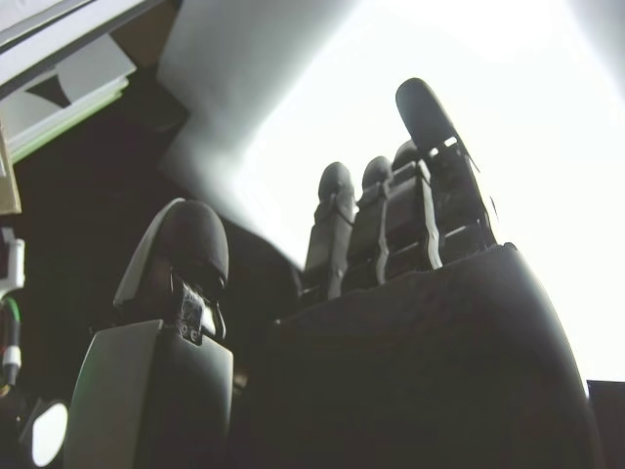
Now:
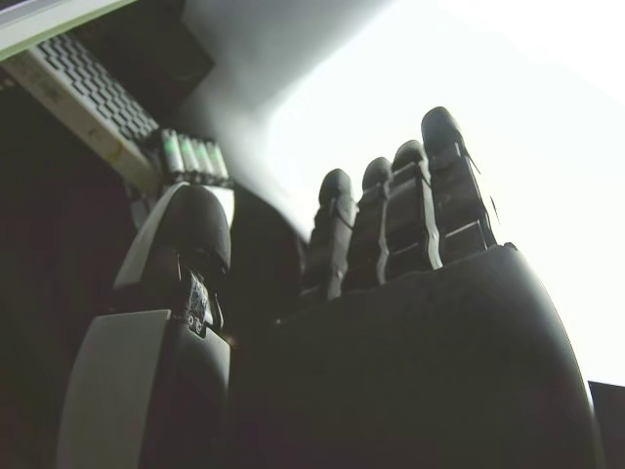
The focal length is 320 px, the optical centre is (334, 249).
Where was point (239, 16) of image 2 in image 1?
[206, 66]
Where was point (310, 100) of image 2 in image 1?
[281, 134]
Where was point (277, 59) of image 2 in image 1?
[246, 100]
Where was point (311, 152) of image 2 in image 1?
[289, 183]
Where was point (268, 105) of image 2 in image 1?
[243, 143]
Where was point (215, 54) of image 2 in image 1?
[189, 103]
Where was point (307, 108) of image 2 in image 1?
[279, 142]
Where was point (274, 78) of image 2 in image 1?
[246, 118]
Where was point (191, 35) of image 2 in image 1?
[166, 89]
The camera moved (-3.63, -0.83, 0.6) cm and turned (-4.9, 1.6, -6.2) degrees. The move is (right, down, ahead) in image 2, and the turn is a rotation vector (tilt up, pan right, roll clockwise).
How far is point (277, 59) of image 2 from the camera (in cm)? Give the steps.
Match in image 1: (246, 100)
Lens distortion: small
With the camera's turn undone = (246, 100) rotated by (4.9, -1.6, 6.2) degrees = (251, 54)
Disparity in x = 251 - 277 = -26 px
Pixels from centre = 251 - 334 = -83 px
Depth = (focal length * move right - pixels from centre * move ahead) / disparity = (320 * (-3.63) - (-83) * 0.6) / (-26) = (-1161.6 - (-49.8)) / (-26) = -1111.8 / (-26) = 42.8 cm
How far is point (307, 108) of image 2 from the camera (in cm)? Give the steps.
Match in image 1: (279, 142)
Lens distortion: small
With the camera's turn undone = (279, 142) rotated by (4.9, -1.6, 6.2) degrees = (282, 104)
Disparity in x = 282 - 307 = -25 px
Pixels from centre = 282 - 334 = -52 px
Depth = (focal length * move right - pixels from centre * move ahead) / disparity = (320 * (-3.63) - (-52) * 0.6) / (-25) = (-1161.6 - (-31.2)) / (-25) = -1130.4 / (-25) = 45.2 cm
